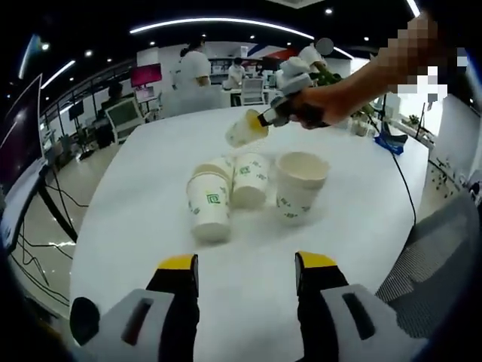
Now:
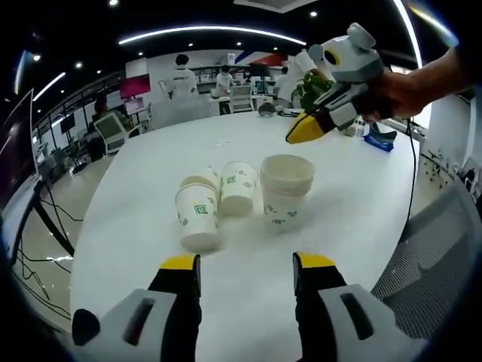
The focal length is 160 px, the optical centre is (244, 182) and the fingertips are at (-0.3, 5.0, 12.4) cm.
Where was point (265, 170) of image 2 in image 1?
[279, 165]
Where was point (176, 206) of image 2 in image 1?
[187, 194]
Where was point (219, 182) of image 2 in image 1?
[232, 172]
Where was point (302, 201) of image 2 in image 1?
[315, 197]
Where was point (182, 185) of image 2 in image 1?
[194, 173]
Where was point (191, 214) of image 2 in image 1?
[203, 203]
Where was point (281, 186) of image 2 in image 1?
[294, 181]
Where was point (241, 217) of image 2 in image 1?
[253, 209]
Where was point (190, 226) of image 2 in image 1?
[202, 215]
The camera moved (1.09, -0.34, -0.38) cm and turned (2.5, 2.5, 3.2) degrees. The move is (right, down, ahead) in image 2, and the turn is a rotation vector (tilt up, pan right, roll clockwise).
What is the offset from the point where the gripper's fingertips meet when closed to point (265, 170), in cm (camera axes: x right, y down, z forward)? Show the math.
In image 1: (279, 165)
Lens distortion: small
With the camera's turn undone = (279, 165) rotated by (-2.5, -2.5, -3.2) degrees = (271, 170)
Parallax in x = 271 − 265 = 6 px, too small to triangulate
Depth by eye ≈ 20.7 cm
Right of the camera = (x − centre x) × depth / focal length = (265 − 244) × 20.7 / 160 = 2.7 cm
Down from the camera = (y − centre y) × depth / focal length = (170 − 182) × 20.7 / 160 = -1.6 cm
Offset = (right, down, depth) − fingertips = (2.7, -1.6, 20.7) − (-0.3, 5.0, 12.4) = (3.0, -6.6, 8.3) cm
If I closed now, would that point be between the fingertips? no
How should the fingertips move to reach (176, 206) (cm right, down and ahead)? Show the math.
In image 1: (187, 194)
Lens distortion: small
With the camera's turn undone = (187, 194) rotated by (-2.5, -2.5, -3.2) degrees = (180, 205)
Parallax in x = 180 − 176 = 4 px, too small to triangulate
Depth by eye ≈ 23.4 cm
Right of the camera ≈ -10.7 cm
Down from the camera ≈ 3.7 cm
Offset = (right, down, depth) − fingertips = (-10.7, 3.7, 23.4) − (-0.3, 5.0, 12.4) = (-10.4, -1.3, 11.0) cm
If I closed now, would that point be between the fingertips? no
